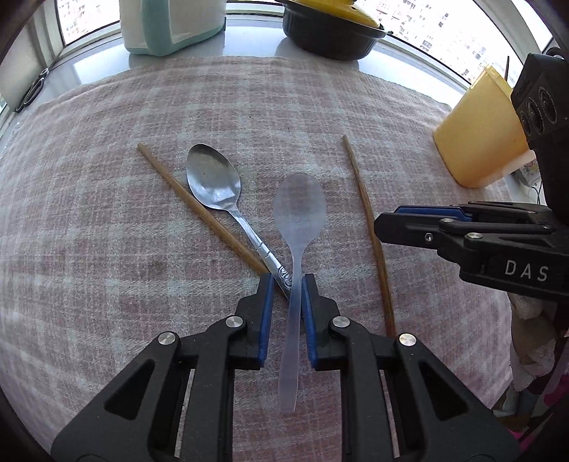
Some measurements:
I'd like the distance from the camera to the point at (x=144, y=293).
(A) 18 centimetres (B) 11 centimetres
(B)
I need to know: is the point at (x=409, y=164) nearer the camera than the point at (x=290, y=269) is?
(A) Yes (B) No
(B)
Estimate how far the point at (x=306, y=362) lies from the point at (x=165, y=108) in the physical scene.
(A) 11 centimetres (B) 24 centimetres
(B)
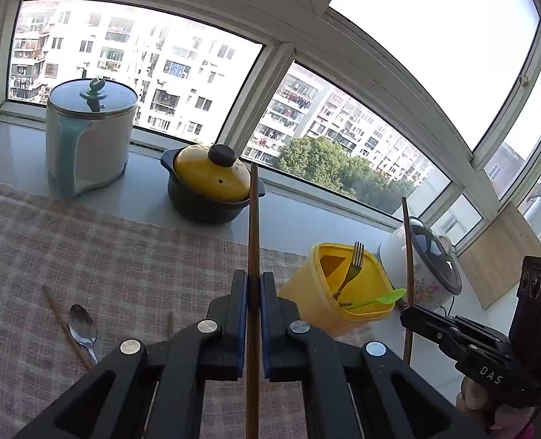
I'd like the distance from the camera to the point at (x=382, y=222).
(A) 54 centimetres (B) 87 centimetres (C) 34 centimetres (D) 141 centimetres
(B)
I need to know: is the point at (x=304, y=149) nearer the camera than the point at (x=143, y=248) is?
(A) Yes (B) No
(B)
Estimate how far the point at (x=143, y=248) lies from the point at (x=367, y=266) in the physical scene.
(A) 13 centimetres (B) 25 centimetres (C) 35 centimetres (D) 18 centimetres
(C)
